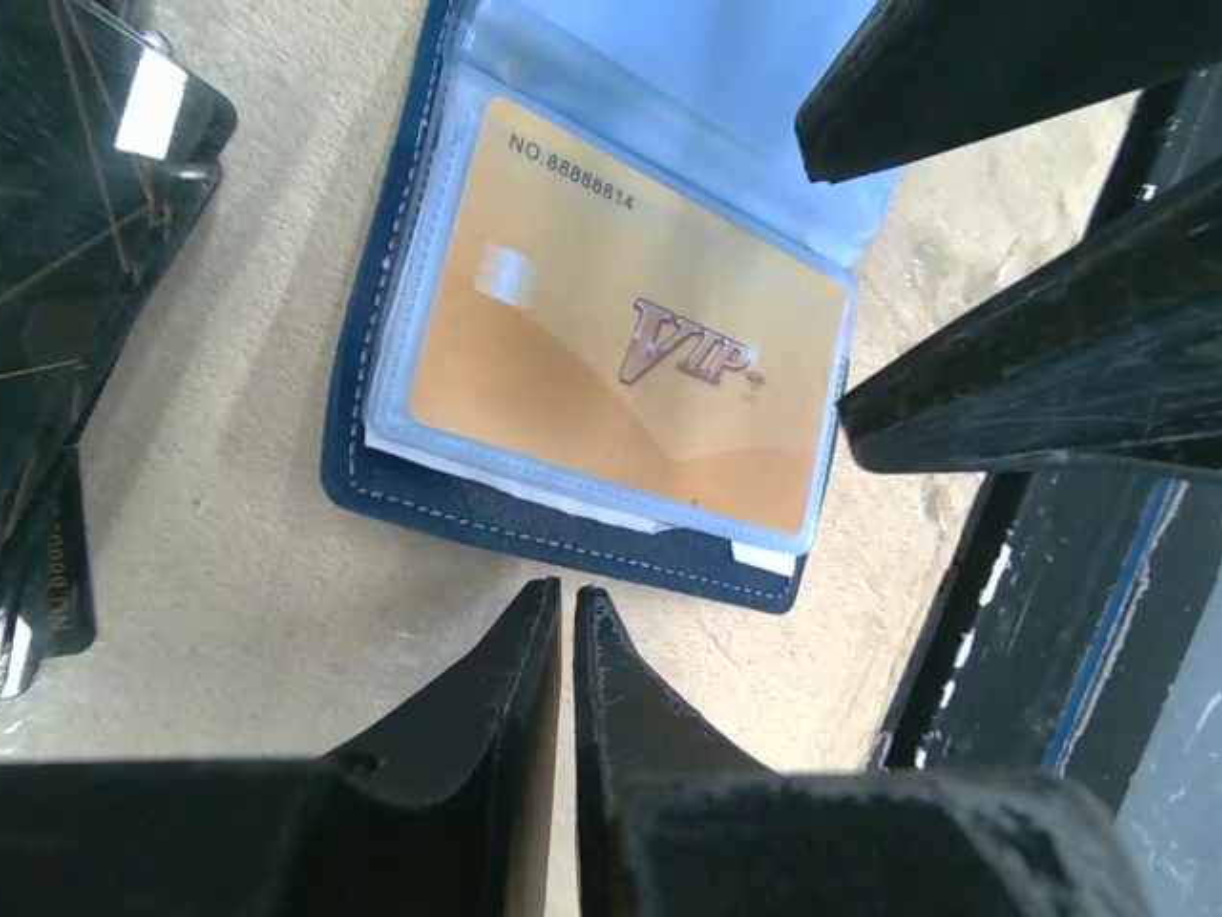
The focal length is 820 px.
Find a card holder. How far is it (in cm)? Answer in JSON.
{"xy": [533, 67], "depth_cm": 13.7}
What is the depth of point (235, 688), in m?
0.145
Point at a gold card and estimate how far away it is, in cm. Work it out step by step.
Pixel: (629, 358)
Edge pixels: (596, 477), (681, 197)
Size in pixels = sqrt((681 - 596)**2 + (477 - 197)**2) = 293 px
Actual size ~ 5.4 cm
Depth = focal length * actual size / size in pixels = 820 * 5.4 / 293 = 15.1 cm
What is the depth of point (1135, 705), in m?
0.277
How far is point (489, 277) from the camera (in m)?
0.129
